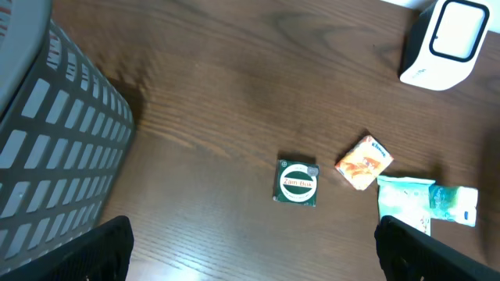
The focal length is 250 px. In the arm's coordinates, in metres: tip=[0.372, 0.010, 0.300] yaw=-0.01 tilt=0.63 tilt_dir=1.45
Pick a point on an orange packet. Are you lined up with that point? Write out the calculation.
Orange packet: at (367, 160)
Where the gripper would land, going straight down: (233, 195)
Error right in the picture ≈ 0.203 m
Error up in the picture ≈ 0.056 m
Picture right, in the arm's axes = (cos(yaw), sin(yaw)) = (cos(-0.01), sin(-0.01)) = (1.000, -0.010)
Picture up, in the arm's axes = (-sin(yaw), cos(yaw)) = (0.010, 1.000)
Move = error right × picture right + error up × picture up = 0.203 × (1.000, -0.010) + 0.056 × (0.010, 1.000) = (0.204, 0.054) m
Target = tip + move = (0.372, 0.010) + (0.204, 0.054) = (0.576, 0.064) m
Length of the move = √(0.204² + 0.054²) = 0.211 m
Lined up (within 0.02 m)? 0.211 ≥ 0.02, so no
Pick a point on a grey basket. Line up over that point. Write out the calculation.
Grey basket: at (66, 122)
Where the gripper would land, going straight down: (233, 195)
Error right in the picture ≈ -0.146 m
Error up in the picture ≈ 0.067 m
Picture right, in the arm's axes = (cos(yaw), sin(yaw)) = (cos(-0.01), sin(-0.01)) = (1.000, -0.010)
Picture up, in the arm's axes = (-sin(yaw), cos(yaw)) = (0.010, 1.000)
Move = error right × picture right + error up × picture up = -0.146 × (1.000, -0.010) + 0.067 × (0.010, 1.000) = (-0.145, 0.068) m
Target = tip + move = (0.372, 0.010) + (-0.145, 0.068) = (0.227, 0.078) m
Length of the move = √((-0.145)² + 0.068²) = 0.160 m
Lined up before moving (within 0.02 m)? 0.160 ≥ 0.02, so no
